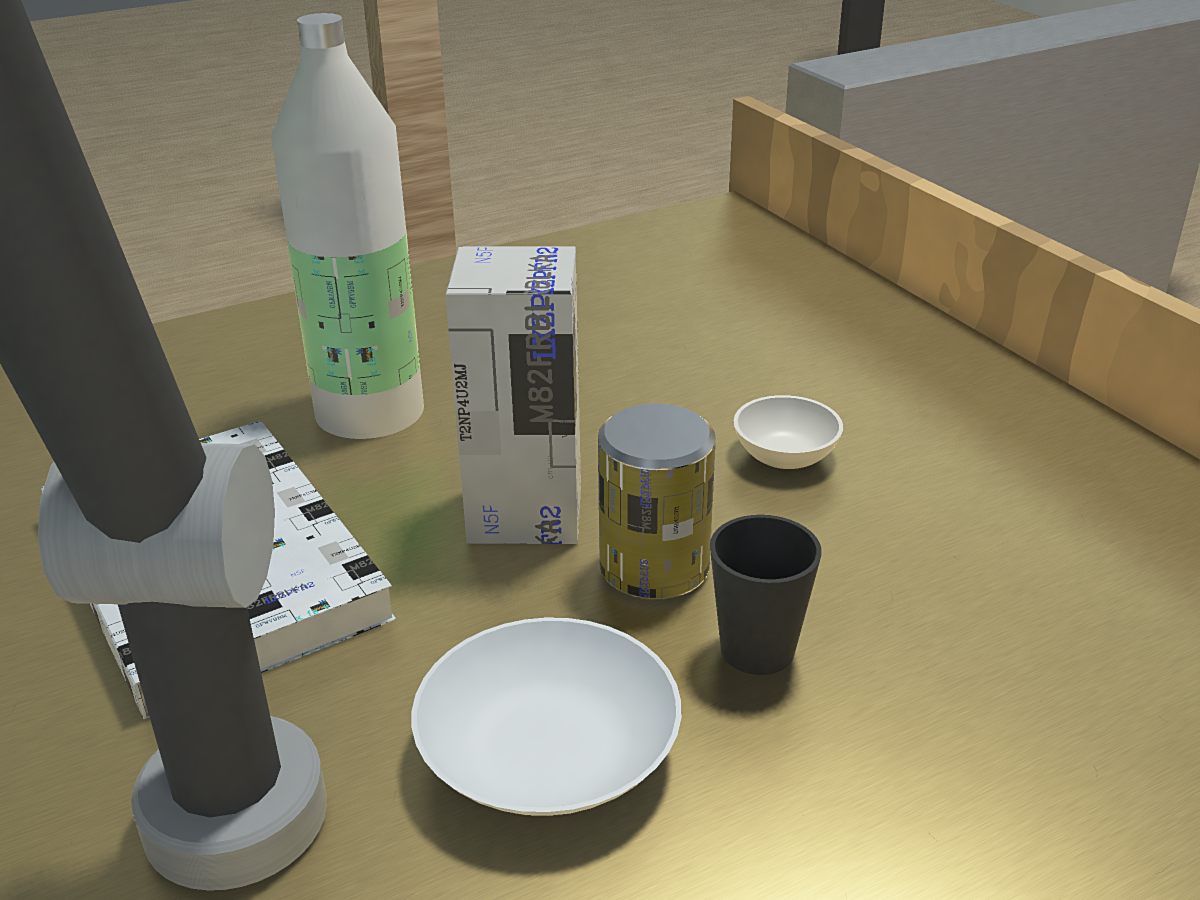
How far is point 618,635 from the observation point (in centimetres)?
74.7

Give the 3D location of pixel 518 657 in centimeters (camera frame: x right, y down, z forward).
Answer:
(-4.9, 12.4, 75.4)

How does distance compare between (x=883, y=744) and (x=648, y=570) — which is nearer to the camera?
(x=883, y=744)

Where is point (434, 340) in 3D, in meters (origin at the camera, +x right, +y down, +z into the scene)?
(-0.148, -0.098, 1.127)

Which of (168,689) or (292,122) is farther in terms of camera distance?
(292,122)

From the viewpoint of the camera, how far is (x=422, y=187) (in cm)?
245.8

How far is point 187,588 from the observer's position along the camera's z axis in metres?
0.54

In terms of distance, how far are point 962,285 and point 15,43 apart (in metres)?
0.91

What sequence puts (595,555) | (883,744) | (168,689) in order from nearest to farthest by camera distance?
(168,689), (883,744), (595,555)

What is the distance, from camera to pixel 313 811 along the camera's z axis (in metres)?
0.65

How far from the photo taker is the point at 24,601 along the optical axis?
2.722 feet

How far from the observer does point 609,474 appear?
30.85 inches

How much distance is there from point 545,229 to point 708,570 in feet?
7.28

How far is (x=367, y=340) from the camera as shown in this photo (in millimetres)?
946

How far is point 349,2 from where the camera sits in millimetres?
4781

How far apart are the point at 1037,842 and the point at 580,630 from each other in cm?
27.6

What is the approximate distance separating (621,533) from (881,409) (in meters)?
0.32

